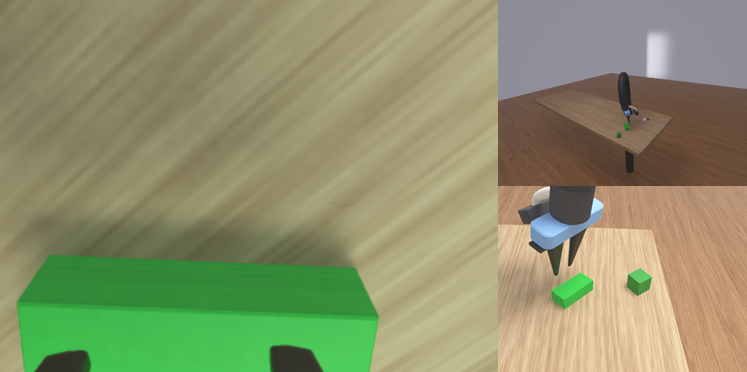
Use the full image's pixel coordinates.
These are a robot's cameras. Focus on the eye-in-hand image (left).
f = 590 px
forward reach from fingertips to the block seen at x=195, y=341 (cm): 2.1
